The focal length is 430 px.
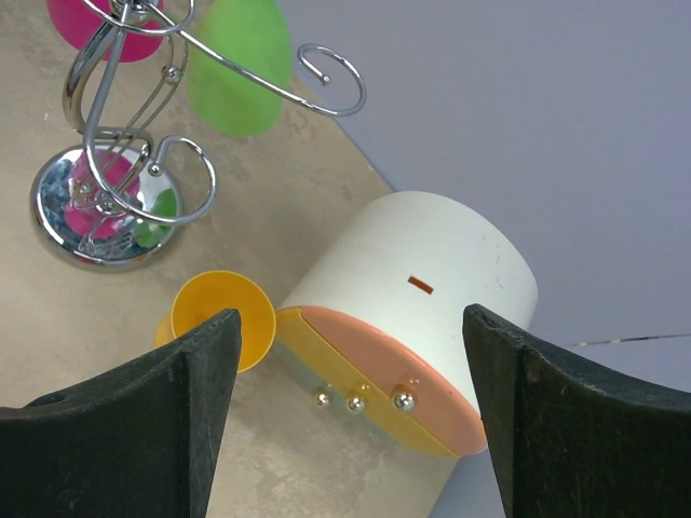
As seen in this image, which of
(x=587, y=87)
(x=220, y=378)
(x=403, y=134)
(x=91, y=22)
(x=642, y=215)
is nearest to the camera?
(x=220, y=378)

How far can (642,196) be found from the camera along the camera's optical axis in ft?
1.614

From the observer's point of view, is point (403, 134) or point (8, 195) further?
point (403, 134)

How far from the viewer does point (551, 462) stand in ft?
0.274

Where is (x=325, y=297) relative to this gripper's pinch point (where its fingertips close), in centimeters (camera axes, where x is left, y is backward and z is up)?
(2.2, -20.8, -1.2)

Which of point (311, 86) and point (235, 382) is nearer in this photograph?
point (235, 382)

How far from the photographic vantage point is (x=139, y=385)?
0.081 metres

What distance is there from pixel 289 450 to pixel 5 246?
1.221 ft

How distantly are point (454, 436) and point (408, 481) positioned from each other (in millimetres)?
247

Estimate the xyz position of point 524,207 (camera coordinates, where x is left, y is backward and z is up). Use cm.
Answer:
(-24.1, -59.3, 8.0)

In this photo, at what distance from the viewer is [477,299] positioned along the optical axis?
369mm

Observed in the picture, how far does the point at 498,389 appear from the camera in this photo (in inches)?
4.47

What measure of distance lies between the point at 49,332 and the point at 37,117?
235 mm

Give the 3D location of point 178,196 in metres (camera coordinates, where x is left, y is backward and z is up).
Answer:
(0.207, -0.503, 0.081)

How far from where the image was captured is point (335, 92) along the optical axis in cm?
64.7

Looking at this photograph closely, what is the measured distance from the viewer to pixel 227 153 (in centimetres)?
55.7

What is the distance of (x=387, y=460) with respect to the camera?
1.865 feet

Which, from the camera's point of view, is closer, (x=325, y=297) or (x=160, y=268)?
(x=325, y=297)

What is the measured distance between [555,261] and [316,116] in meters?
0.419

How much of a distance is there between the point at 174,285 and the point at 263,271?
11.0 cm

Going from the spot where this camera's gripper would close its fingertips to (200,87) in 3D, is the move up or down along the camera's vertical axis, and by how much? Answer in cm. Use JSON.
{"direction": "up", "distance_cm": 16.3}

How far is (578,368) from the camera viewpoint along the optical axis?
0.283 ft

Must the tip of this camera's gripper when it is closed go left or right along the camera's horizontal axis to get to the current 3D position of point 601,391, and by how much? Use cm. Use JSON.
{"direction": "right", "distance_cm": 4.3}

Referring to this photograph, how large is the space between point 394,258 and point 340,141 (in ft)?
1.144

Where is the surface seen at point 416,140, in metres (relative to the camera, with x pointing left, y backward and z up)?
(-0.094, -0.624, 0.183)

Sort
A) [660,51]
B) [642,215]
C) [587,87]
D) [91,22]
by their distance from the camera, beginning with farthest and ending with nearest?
[642,215], [587,87], [660,51], [91,22]

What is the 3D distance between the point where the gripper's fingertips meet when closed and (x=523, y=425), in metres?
0.070
